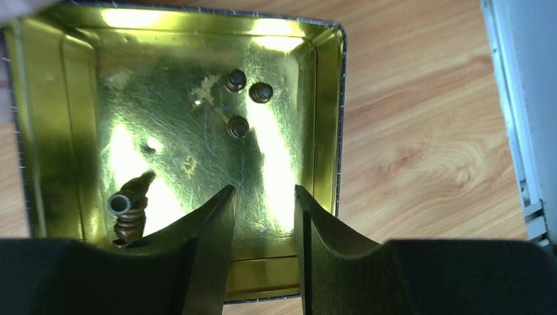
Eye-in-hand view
Looking down the gripper's axis, how far ahead of the tips is the gold tray at [328, 131]? (in centimeters) Return JSON.
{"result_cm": 5.2}
Where's the gold tray at [328, 131] relative to the claw, left or right? Return JSON.
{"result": "right"}
